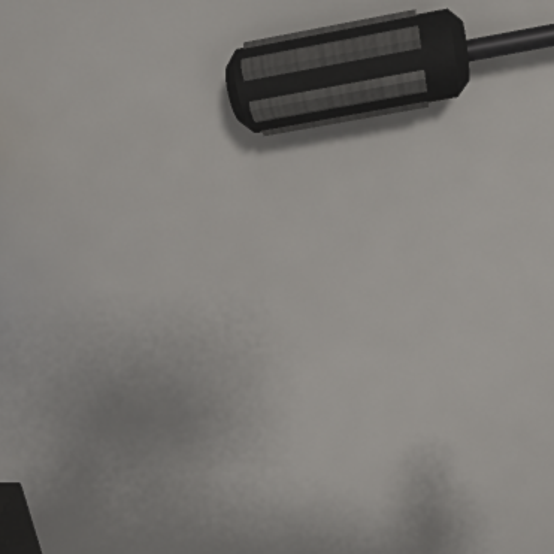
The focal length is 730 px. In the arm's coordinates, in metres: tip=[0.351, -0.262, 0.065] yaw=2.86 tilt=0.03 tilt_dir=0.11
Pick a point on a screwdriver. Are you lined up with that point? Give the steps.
Screwdriver: at (399, 61)
Where the gripper would land: (350, 289)
Gap right in the image ~ 0.013 m
Gap up in the image ~ 0.063 m
Image right, in the arm's axes = (cos(yaw), sin(yaw)) = (cos(2.86), sin(2.86)) = (-0.961, 0.278)
Image up, in the arm's axes = (-sin(yaw), cos(yaw)) = (-0.278, -0.961)
Move = gap right * image right + gap up * image up = 0.013 * (-0.961, 0.278) + 0.063 * (-0.278, -0.961) = (-0.030, -0.057) m
New position = tip + move = (0.351, -0.262) + (-0.030, -0.057) = (0.321, -0.319) m
Distance to move = sqrt((-0.030)**2 + (-0.057)**2) = 0.064 m
Lined up (within 0.02 m)? 0.064 >= 0.02, so no
